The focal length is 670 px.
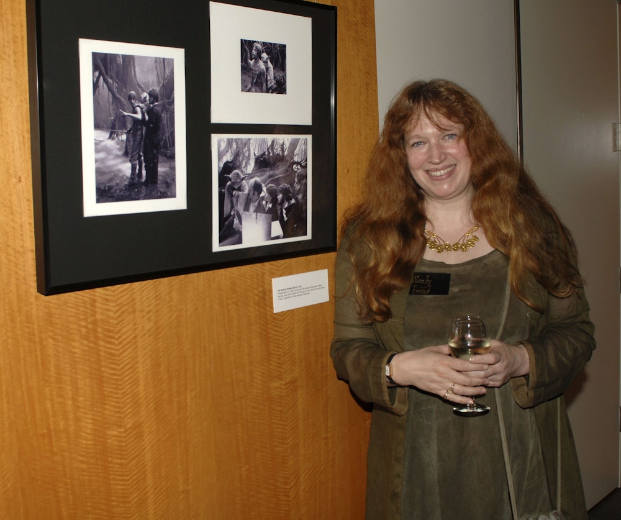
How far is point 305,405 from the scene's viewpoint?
2.16 meters

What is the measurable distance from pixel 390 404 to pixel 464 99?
955mm

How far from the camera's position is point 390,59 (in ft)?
7.63

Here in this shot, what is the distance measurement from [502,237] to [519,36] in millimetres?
1353

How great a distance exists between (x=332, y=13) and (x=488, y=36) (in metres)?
1.06

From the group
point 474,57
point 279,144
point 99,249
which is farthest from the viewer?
point 474,57

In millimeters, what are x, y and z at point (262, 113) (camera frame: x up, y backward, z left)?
(409, -1854, 134)

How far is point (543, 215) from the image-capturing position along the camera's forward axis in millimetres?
2137

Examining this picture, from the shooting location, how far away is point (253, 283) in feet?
6.43

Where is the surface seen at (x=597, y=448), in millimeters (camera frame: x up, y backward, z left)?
(-1066, -3756, -1622)

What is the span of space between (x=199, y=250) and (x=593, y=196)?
2.55 m

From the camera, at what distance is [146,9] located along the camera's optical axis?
1549 millimetres

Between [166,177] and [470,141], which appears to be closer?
[166,177]

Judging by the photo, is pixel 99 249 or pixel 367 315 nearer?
pixel 99 249

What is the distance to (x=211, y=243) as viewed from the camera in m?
1.79

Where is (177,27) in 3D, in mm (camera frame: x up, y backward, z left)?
(566, -1615, 322)

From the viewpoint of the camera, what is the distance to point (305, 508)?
2.20 meters

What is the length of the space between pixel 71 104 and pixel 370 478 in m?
1.47

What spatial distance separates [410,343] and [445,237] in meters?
0.36

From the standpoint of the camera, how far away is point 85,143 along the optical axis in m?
1.47

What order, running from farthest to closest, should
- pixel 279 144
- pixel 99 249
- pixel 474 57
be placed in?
pixel 474 57, pixel 279 144, pixel 99 249

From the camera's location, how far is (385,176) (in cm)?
216
